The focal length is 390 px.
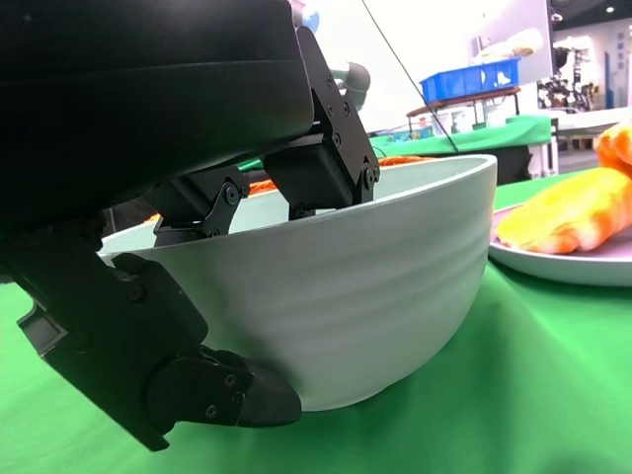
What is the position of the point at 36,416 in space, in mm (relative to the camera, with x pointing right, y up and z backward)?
(-170, -105, -226)

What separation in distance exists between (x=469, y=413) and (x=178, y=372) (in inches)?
5.28

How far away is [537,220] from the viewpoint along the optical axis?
32.6 centimetres

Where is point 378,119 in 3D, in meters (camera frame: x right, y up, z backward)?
(0.312, 0.661, -2.163)

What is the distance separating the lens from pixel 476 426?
15.4 cm

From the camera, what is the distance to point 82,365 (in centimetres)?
6.4

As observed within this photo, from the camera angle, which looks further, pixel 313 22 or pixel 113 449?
pixel 313 22

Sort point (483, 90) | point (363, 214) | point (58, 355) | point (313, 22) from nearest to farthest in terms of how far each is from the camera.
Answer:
point (58, 355) → point (363, 214) → point (483, 90) → point (313, 22)

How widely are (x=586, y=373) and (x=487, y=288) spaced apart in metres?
0.099

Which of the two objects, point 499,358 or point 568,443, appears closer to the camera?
point 568,443

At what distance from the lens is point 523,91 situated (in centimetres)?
124.8

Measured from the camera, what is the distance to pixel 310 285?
0.100m

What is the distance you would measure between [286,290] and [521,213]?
0.320 metres

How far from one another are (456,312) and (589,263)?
13.8 cm

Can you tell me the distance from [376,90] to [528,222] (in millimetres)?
1993

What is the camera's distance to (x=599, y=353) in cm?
18.4

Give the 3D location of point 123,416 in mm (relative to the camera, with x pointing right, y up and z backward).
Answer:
(-36, -32, -69)

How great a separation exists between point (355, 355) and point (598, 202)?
263mm

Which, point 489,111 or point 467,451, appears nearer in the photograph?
point 467,451

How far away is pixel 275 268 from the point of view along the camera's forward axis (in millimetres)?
97

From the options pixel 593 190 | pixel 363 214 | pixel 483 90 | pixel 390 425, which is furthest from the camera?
pixel 483 90

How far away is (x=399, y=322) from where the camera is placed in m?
0.131

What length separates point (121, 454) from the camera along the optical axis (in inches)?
7.06
